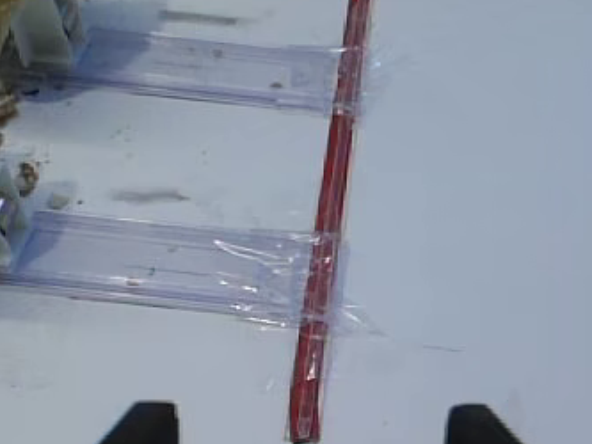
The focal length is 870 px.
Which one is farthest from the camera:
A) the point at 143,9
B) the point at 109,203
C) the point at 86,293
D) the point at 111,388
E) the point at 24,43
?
the point at 143,9

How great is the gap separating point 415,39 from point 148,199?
153mm

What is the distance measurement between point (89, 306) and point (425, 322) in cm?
12.6

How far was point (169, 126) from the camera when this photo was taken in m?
0.382

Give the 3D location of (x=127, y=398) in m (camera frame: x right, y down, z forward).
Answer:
(-0.059, 0.062, 0.306)

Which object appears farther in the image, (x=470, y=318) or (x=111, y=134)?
(x=111, y=134)

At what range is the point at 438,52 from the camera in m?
0.411

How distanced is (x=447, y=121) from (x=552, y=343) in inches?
4.51

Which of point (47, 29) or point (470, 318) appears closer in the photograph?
point (470, 318)

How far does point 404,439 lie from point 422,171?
0.121 m

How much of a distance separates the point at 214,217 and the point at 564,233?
142 mm

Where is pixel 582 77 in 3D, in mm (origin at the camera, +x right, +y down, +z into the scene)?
(133, -67, 401)

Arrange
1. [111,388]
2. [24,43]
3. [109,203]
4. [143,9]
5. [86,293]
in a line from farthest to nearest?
1. [143,9]
2. [24,43]
3. [109,203]
4. [86,293]
5. [111,388]

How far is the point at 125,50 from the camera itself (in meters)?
0.409

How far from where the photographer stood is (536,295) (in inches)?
13.08

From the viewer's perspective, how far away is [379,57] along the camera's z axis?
408mm

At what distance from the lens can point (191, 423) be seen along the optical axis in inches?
11.86

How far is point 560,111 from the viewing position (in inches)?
15.32

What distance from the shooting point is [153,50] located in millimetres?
410

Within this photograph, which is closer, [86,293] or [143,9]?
[86,293]

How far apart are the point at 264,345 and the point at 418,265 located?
70 mm

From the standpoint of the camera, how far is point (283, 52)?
410 mm

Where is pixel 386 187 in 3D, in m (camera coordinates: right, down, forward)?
(0.038, -0.015, 0.363)
